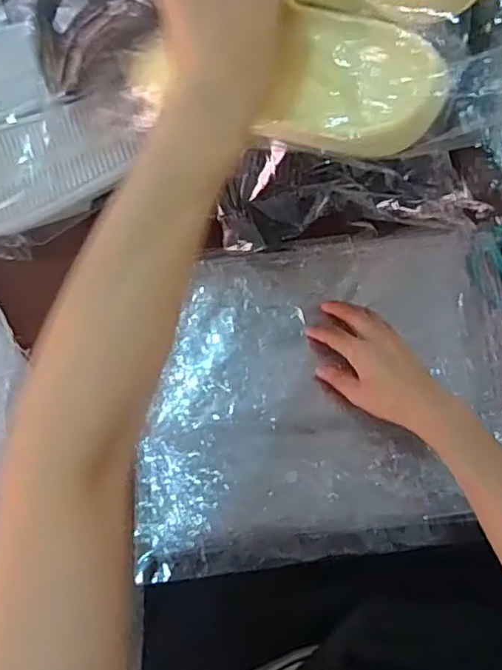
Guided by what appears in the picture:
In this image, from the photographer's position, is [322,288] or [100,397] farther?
[322,288]

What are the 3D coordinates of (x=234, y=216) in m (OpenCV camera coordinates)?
(-0.016, -0.124, 0.602)

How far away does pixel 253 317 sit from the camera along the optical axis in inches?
24.69

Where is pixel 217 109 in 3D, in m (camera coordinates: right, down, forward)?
(-0.018, -0.126, 0.323)

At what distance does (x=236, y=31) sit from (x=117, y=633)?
30.8 cm

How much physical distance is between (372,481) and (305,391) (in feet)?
0.369

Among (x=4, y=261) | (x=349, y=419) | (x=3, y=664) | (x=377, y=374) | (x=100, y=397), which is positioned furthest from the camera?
(x=4, y=261)

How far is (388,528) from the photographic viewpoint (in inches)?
21.97

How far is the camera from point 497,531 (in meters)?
0.447

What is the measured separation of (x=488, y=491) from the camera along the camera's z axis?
45.1 cm

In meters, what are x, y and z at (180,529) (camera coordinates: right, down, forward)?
(-0.066, 0.183, 0.552)

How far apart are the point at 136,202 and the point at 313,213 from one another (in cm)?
30.3

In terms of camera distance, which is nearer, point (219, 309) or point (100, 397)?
point (100, 397)

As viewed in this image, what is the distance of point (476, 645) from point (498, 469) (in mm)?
147

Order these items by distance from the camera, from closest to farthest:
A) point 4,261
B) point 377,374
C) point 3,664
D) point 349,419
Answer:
point 3,664, point 377,374, point 349,419, point 4,261

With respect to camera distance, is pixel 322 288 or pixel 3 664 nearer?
pixel 3 664

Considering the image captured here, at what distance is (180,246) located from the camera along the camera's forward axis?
1.077 ft

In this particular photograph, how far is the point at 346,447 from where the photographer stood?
1.920 ft

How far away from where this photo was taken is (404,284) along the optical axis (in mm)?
614

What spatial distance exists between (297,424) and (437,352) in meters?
0.166

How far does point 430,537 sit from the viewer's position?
1.808 feet

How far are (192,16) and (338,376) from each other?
355mm

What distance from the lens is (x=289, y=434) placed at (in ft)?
1.946
